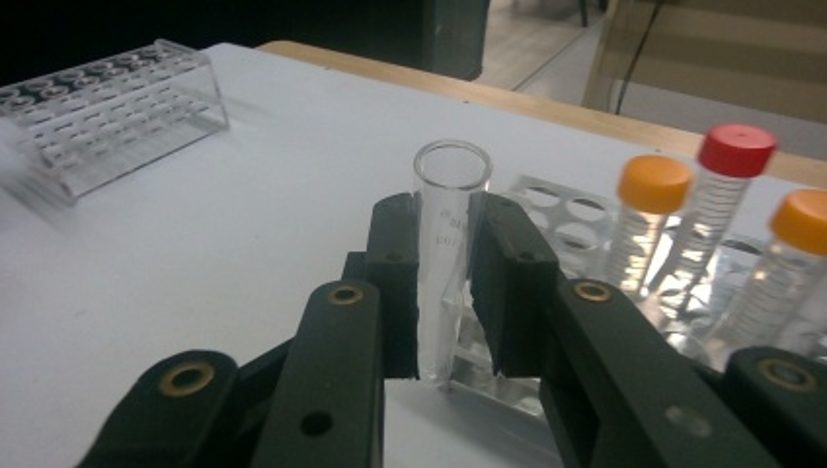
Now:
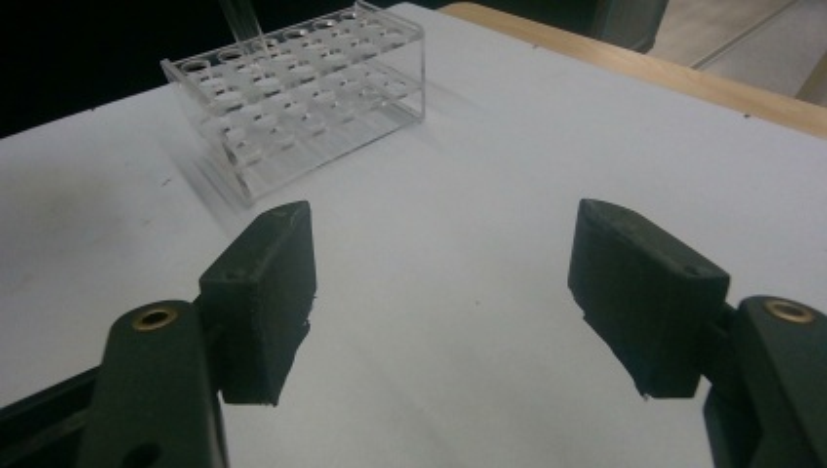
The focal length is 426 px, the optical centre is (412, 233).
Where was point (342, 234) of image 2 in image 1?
[154, 211]
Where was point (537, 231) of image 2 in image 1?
[305, 188]
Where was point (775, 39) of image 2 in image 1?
[573, 62]
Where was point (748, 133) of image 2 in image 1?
[462, 113]
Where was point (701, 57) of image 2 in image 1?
[522, 78]
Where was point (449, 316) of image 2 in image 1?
[233, 247]
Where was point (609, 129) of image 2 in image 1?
[370, 120]
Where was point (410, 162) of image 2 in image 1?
[214, 157]
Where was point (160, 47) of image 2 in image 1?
out of view
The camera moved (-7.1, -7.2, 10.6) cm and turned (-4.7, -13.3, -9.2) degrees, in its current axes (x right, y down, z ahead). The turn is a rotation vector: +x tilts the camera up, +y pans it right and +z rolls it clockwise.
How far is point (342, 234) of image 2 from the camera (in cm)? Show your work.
Match in image 1: (154, 211)
Lens distortion: small
With the camera's turn undone = (154, 211) rotated by (4.7, 13.3, 9.2) degrees = (281, 150)
Shift in y = 150 - 234 = -84 px
Pixels from centre = 150 - 233 = -83 px
Depth = (focal length * move down - pixels from centre * move ahead) / shift = (426 * (-7.2) - (-83) * 10.6) / (-84) = (-3067.2 - (-879.8)) / (-84) = -2187.4 / (-84) = 26.0 cm
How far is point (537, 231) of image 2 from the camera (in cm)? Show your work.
Match in image 1: (305, 188)
Lens distortion: small
With the camera's turn undone = (305, 188) rotated by (4.7, 13.3, 9.2) degrees = (416, 146)
Shift in x = 416 - 537 = -121 px
Pixels from centre = 416 - 412 = 4 px
Depth = (focal length * move right - pixels from centre * move ahead) / shift = (426 * (-7.1) - 4 * 10.6) / (-121) = (-3024.6 - 42.4) / (-121) = -3067 / (-121) = 25.3 cm
